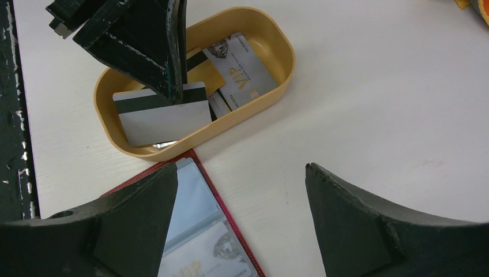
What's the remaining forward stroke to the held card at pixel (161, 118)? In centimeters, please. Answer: About 8.7 cm along the axis.
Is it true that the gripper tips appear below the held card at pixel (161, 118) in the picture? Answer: Yes.
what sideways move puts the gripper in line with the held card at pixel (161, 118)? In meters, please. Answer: Roughly 0.077 m to the left.
